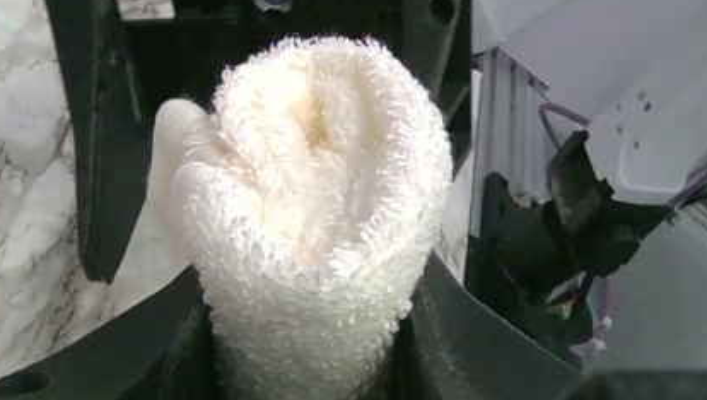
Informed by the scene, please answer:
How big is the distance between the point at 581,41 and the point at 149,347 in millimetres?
806

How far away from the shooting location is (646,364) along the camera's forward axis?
2.288ft

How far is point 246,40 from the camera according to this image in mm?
266

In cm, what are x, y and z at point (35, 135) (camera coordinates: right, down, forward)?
(-18.1, -3.7, 41.6)

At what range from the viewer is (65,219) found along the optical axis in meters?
0.401

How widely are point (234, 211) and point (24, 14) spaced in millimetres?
417

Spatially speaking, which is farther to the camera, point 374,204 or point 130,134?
point 130,134

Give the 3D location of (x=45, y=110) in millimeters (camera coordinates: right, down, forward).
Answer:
(-180, -53, 428)

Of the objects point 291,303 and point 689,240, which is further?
point 689,240

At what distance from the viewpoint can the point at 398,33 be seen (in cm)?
24.6

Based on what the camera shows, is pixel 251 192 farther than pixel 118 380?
Yes

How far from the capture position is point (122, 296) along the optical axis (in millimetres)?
400

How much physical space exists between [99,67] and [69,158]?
8.25 inches

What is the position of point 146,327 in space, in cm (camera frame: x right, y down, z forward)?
(-2.6, 1.6, 9.4)

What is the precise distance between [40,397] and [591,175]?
502 mm

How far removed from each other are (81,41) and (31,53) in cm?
24.3

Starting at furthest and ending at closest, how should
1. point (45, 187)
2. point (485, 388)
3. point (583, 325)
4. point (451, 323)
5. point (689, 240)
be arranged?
point (689, 240) > point (583, 325) > point (45, 187) > point (451, 323) > point (485, 388)

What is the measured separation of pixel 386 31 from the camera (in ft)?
0.821

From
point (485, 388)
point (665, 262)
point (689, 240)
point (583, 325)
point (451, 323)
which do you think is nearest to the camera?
point (485, 388)

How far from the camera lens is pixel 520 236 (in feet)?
1.978

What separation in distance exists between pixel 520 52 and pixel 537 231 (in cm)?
31.9

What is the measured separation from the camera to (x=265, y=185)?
10.5 cm

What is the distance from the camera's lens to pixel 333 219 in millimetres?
102
